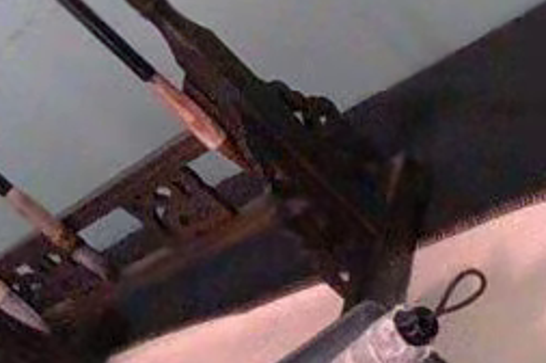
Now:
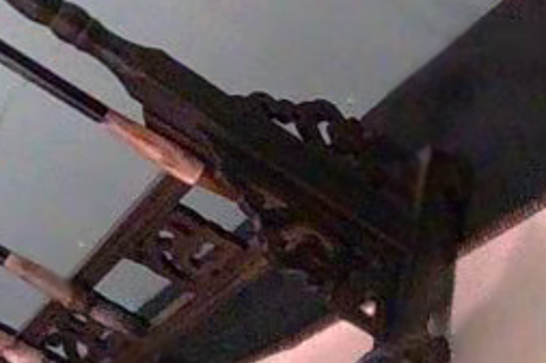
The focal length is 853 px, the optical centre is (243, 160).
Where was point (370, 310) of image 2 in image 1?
[345, 278]
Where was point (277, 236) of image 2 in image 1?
[283, 203]
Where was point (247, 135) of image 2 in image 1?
[266, 114]
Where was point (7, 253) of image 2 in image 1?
[9, 186]
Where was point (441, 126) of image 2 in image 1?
[405, 140]
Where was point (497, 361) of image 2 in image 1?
[446, 333]
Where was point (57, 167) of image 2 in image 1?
[24, 120]
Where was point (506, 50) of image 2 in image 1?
[472, 85]
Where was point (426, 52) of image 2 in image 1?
[395, 76]
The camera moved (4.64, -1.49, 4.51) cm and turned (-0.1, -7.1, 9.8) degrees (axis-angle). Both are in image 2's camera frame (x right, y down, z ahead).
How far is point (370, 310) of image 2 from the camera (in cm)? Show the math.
Match in image 1: (345, 278)
Lens distortion: small
Corrected for the turn = (345, 278) rotated by (0.1, 7.1, -9.8) degrees = (473, 251)
Parallax in x = 473 − 370 = 103 px
Pixels from centre = 473 − 243 = 230 px
Depth = (focal length × move right − pixels from centre × move ahead) / parallax = (853 × 4.64 − 230 × 4.51) / 103 = (3957.92 − 1037.3) / 103 = 2920.62 / 103 = 28.4 cm
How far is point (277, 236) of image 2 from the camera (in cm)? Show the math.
Match in image 1: (283, 203)
Lens distortion: small
Corrected for the turn = (283, 203) rotated by (0.1, 7.1, -9.8) degrees = (396, 185)
Parallax in x = 396 − 277 = 119 px
Pixels from centre = 396 − 243 = 153 px
Depth = (focal length × move right − pixels from centre × move ahead) / parallax = (853 × 4.64 − 153 × 4.51) / 119 = (3957.92 − 690.03) / 119 = 3267.89 / 119 = 27.5 cm
